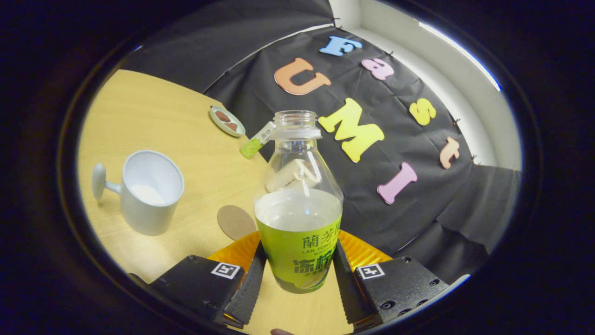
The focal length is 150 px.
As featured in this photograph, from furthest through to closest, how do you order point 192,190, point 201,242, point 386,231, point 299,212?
1. point 386,231
2. point 192,190
3. point 201,242
4. point 299,212

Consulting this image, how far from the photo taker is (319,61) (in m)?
0.708

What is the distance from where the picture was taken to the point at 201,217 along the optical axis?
21.6cm

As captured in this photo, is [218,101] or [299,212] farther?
[218,101]

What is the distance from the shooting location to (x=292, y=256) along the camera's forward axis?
0.086 m

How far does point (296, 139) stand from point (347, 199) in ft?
2.515

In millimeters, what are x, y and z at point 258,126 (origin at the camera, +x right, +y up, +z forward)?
(-239, 276, 767)

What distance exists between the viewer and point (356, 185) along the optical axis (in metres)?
0.779

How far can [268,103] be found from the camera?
745 millimetres

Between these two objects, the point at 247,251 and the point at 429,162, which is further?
the point at 429,162

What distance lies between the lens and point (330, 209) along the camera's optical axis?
8.6 cm

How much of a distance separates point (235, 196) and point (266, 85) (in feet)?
2.431

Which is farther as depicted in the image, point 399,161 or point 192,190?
point 399,161

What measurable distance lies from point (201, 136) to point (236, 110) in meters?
0.451

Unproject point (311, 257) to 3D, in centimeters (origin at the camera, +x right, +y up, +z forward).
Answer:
(0.7, -6.9, 8.7)

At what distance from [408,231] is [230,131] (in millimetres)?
1183

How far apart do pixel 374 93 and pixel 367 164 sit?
0.499m

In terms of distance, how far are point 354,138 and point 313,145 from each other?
2.452 feet

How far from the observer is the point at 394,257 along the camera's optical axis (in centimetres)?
64.2

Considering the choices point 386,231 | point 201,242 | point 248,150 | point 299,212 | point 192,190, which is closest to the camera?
point 299,212

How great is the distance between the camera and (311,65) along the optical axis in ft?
2.342

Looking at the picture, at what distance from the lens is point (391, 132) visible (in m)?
0.730

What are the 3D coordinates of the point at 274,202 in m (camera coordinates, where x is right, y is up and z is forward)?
(-0.016, -0.022, 0.086)
